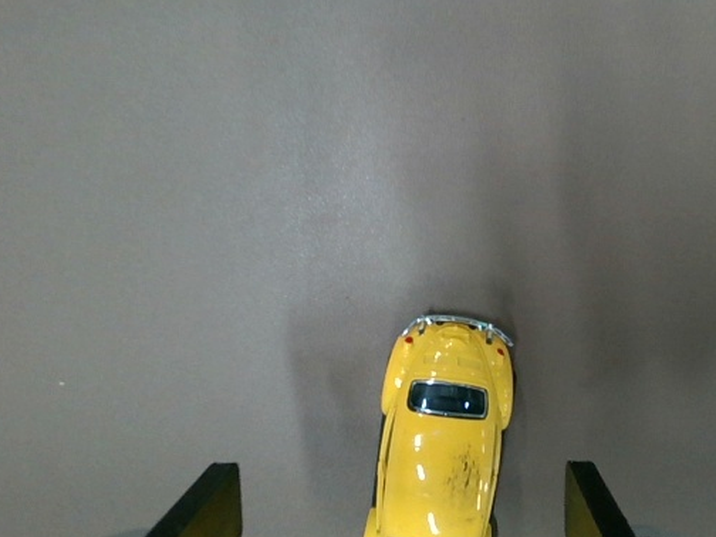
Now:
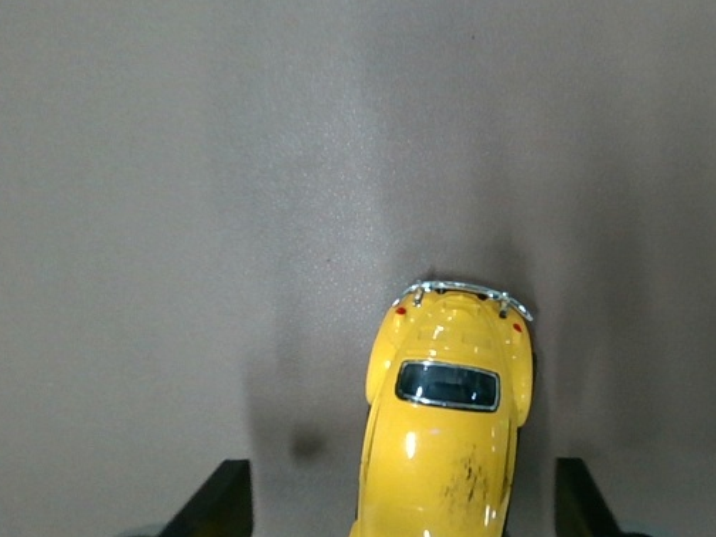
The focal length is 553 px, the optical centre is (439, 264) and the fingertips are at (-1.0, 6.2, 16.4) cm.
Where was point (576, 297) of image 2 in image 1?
[547, 326]
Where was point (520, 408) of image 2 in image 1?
[504, 415]
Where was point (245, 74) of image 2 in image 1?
[277, 147]
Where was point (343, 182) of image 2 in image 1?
[358, 234]
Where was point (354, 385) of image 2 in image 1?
[369, 397]
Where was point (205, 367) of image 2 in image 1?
[245, 385]
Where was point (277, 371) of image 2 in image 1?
[306, 387]
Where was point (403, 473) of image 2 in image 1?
[413, 467]
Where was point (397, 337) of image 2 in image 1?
[406, 361]
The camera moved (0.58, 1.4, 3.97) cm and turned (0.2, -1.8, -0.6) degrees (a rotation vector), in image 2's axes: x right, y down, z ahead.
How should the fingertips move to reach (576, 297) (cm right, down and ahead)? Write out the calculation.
Same point in image 1: (547, 326)
Lens distortion: small
Without the rotation = (547, 326) rotated by (-0.2, 1.8, 0.6) degrees = (565, 330)
Shift in y = 330 - 297 = 33 px
Pixels from centre = 330 - 264 = 66 px
Depth = (focal length * move down - pixels from centre * move ahead) / shift = (553 * 1.4 - 66 * 3.97) / 33 = (774.2 - 262.02) / 33 = 512.18 / 33 = 15.5 cm
Right of the camera = (x - centre x) * depth / focal length = (576 - 439) * 15.5 / 553 = 3.8 cm
Down from the camera = (y - centre y) * depth / focal length = (297 - 264) * 15.5 / 553 = 0.9 cm
From the fingertips = (right, down, depth) - fingertips = (3.8, 0.9, 15.5) - (-1.0, 6.2, 16.4) = (4.8, -5.3, -0.9) cm
Between the fingers? no
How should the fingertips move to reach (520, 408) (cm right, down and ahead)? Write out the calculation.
Same point in image 1: (504, 415)
Lens distortion: small, but there's too little parallax to triangulate reliably
Depth by eye ≈ 14.6 cm
Right of the camera = (x - centre x) * depth / focal length = (520 - 439) * 14.6 / 553 = 2.1 cm
Down from the camera = (y - centre y) * depth / focal length = (408 - 264) * 14.6 / 553 = 3.8 cm
From the fingertips = (right, down, depth) - fingertips = (2.1, 3.8, 14.6) - (-1.0, 6.2, 16.4) = (3.1, -2.4, -1.8) cm
Between the fingers? no
